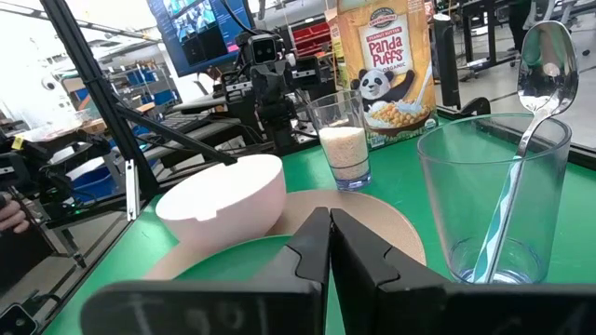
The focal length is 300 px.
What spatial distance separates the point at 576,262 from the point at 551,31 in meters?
0.203

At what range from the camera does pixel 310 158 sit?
695 mm

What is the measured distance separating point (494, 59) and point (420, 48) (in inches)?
174.83

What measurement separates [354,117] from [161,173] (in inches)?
28.82

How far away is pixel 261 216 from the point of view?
381 mm

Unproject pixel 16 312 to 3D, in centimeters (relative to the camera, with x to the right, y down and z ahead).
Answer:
(-34.9, 17.2, 36.7)

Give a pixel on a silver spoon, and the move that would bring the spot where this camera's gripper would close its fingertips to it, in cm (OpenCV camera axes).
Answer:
[542, 64], offset (13.4, -8.2, 7.1)

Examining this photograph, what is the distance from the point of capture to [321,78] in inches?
23.73

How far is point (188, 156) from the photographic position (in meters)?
1.009

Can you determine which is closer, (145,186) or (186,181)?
(186,181)

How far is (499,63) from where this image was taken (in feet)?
13.544

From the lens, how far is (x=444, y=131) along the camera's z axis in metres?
0.233

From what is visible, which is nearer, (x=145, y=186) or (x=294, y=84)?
(x=294, y=84)

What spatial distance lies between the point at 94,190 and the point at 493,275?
9.124 feet

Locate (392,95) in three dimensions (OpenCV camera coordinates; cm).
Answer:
(18.3, -15.3, 61.3)

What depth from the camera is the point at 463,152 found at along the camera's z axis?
23.7cm

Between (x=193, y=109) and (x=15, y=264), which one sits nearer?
(x=193, y=109)

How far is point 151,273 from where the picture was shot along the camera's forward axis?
0.438 meters
